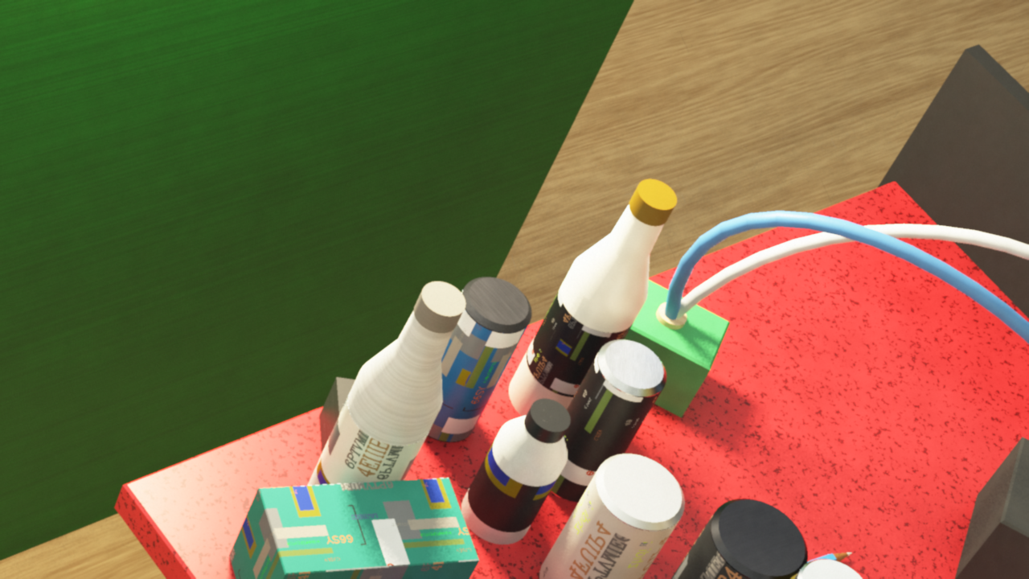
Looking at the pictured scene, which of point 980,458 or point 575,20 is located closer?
point 980,458

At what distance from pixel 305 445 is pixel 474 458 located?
13.2cm

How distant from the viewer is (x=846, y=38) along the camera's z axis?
3.566 m

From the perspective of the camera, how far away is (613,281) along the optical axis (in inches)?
67.60

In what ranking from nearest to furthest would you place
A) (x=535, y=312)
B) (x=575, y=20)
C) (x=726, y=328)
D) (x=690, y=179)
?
1. (x=726, y=328)
2. (x=575, y=20)
3. (x=535, y=312)
4. (x=690, y=179)

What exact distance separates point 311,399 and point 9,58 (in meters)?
0.858

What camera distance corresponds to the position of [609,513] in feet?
5.322

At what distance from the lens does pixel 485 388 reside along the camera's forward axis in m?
1.732

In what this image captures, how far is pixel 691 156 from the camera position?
3.248 metres

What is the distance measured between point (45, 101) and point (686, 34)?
1.680 metres

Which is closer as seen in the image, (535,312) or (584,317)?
(584,317)

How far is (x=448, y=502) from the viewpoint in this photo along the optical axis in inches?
64.19

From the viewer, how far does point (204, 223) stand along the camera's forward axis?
2.181m

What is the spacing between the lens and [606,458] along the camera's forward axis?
68.43 inches

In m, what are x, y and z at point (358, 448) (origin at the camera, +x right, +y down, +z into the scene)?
(-0.105, 0.107, 1.607)

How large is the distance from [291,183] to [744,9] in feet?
4.738

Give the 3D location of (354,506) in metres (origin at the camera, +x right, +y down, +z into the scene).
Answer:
(-0.107, 0.146, 1.600)

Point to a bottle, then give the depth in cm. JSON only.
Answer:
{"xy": [518, 474], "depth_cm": 167.2}
